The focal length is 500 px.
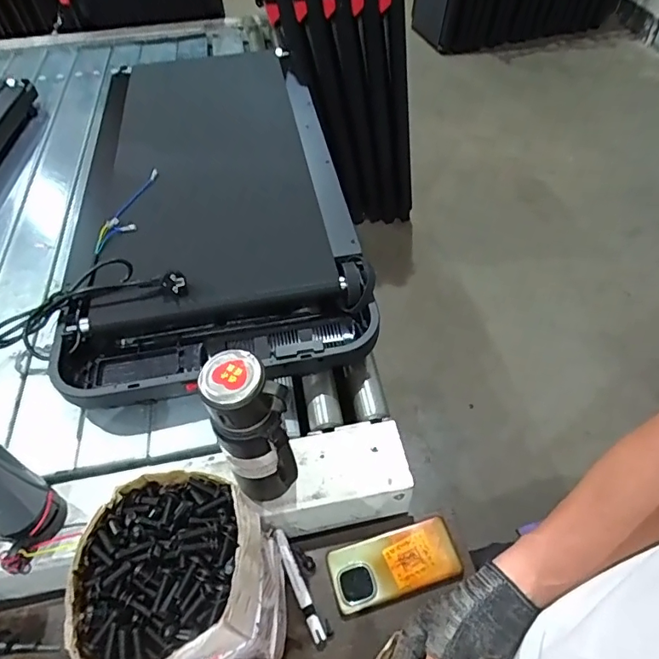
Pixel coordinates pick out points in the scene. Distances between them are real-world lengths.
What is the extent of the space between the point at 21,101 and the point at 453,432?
1.445 metres

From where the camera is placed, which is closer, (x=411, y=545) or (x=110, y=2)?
(x=411, y=545)

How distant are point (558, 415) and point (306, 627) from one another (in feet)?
4.054

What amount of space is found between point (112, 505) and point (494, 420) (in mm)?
1306

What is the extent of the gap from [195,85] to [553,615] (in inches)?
53.18

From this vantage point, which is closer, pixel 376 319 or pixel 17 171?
pixel 376 319

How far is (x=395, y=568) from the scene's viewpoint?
0.625 m

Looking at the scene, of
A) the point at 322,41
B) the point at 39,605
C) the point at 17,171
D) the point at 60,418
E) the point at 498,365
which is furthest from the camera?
the point at 498,365

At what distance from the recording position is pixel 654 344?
5.551 feet

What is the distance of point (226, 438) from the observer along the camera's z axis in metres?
0.513

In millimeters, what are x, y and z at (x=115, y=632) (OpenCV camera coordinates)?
(-168, 238, 392)

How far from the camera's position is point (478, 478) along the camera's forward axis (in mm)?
1403

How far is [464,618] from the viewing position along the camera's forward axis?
40.9cm

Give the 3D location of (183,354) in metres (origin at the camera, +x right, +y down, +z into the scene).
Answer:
(-0.222, 0.039, 0.765)

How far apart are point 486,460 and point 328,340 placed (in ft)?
2.883

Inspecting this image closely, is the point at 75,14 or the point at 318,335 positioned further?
the point at 75,14

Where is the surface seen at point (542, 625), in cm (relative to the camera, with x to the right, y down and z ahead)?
(18.3, 25.3, 41.3)

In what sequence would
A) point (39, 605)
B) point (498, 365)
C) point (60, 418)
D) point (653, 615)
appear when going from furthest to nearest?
point (498, 365), point (60, 418), point (39, 605), point (653, 615)

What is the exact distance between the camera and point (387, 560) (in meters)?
0.633

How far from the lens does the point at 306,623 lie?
0.599 metres

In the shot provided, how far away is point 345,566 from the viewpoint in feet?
2.086

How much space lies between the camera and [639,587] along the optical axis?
307 mm

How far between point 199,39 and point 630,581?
1677 millimetres
